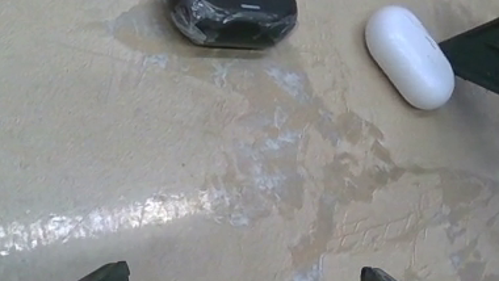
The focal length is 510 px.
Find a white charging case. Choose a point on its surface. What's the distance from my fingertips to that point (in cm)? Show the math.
Where the fingertips would meet: at (242, 280), depth ≈ 14.8 cm
White charging case: at (403, 50), depth ≈ 29.1 cm
Forward = object depth - fingertip depth = 29.1 - 14.8 = 14.3 cm
Right of the fingertips ≈ 8.4 cm
Down from the fingertips ≈ -10.7 cm
Total distance = √(forward² + right² + down²) = √(14.3² + 8.4² + (-10.7)²) = 19.7 cm
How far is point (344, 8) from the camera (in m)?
0.30
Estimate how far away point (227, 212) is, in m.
0.23
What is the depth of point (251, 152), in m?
0.24
